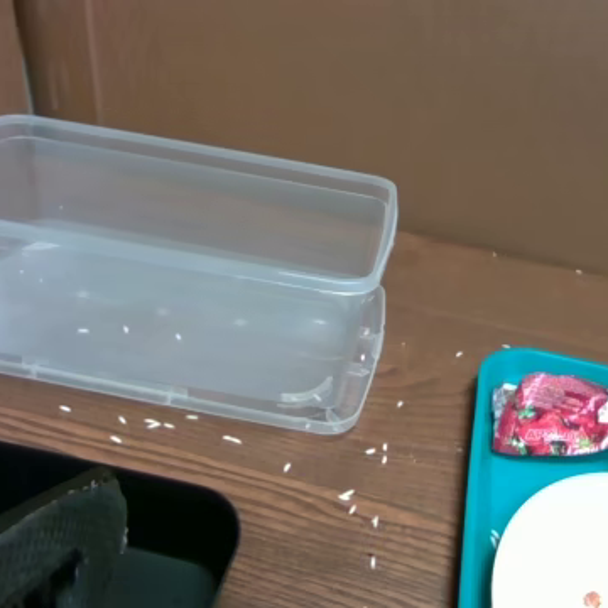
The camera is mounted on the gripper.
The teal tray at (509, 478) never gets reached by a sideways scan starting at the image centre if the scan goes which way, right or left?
Left.
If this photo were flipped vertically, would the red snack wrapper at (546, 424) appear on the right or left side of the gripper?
Right.
